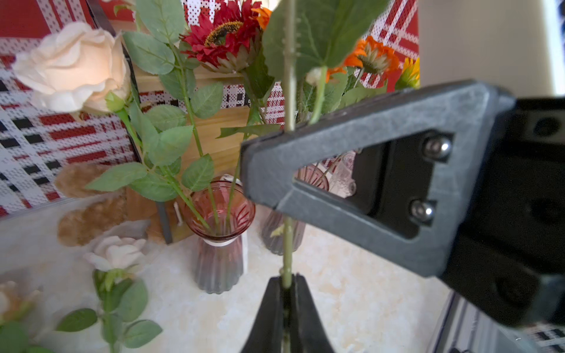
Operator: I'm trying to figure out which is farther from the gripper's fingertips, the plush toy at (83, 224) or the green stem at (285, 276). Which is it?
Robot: The plush toy
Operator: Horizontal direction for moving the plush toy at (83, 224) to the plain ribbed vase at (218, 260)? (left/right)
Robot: Right
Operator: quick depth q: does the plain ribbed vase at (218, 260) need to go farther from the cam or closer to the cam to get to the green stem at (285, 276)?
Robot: Closer
